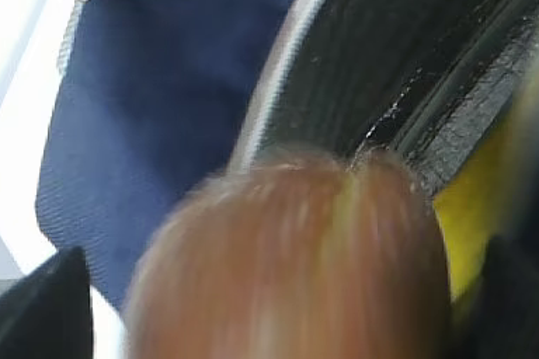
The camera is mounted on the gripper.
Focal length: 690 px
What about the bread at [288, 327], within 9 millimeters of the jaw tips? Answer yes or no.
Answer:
No
